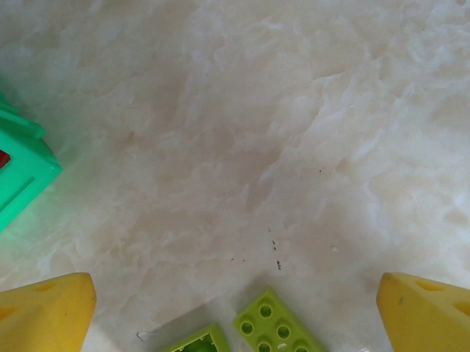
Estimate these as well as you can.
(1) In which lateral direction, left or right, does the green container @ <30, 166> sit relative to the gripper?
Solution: Left
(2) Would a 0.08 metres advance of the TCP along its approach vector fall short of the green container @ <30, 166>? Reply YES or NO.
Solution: YES
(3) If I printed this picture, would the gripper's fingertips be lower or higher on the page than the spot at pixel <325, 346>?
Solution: Higher
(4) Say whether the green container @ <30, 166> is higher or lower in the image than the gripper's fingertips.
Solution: Higher
